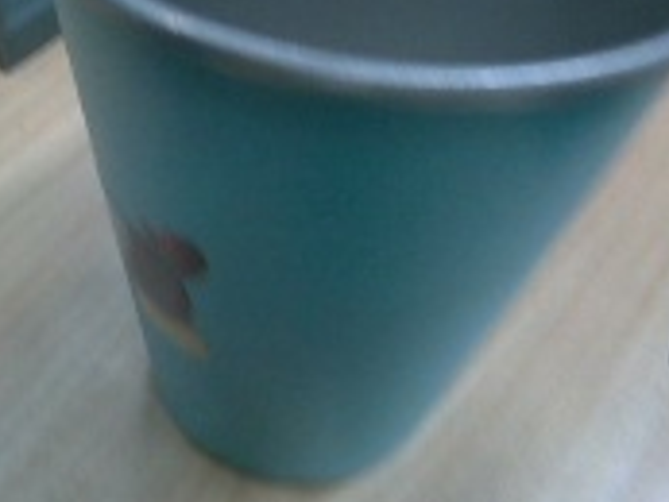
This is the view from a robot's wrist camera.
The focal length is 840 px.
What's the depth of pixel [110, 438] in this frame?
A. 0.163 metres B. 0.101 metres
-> A
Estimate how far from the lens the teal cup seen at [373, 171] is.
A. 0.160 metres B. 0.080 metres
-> B
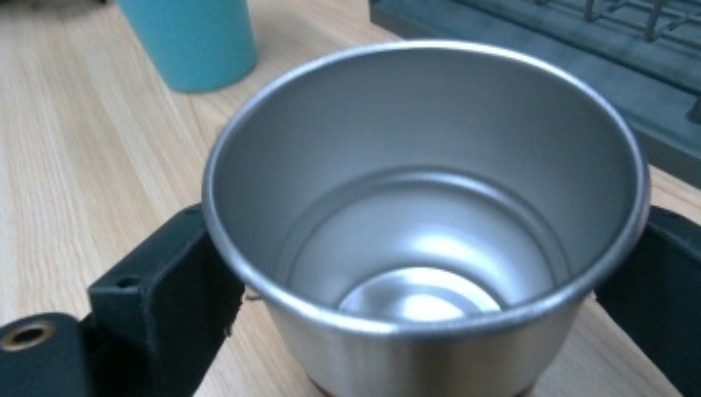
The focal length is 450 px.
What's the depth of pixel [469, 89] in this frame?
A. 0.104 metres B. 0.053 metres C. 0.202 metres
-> A
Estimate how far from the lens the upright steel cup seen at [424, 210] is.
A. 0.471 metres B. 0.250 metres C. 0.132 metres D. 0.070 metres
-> C
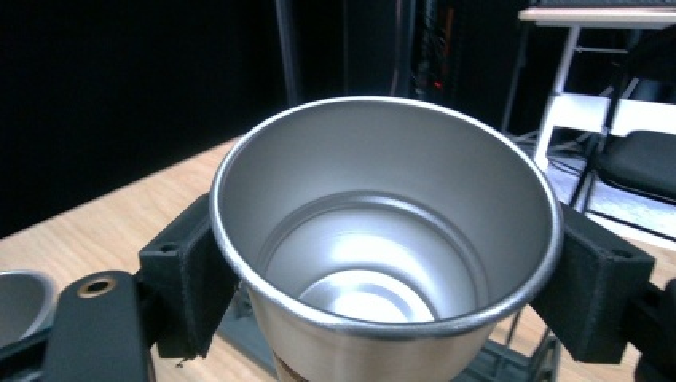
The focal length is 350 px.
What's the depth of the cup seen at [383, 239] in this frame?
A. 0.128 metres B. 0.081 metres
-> A
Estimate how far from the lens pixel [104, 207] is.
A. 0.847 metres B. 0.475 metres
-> B
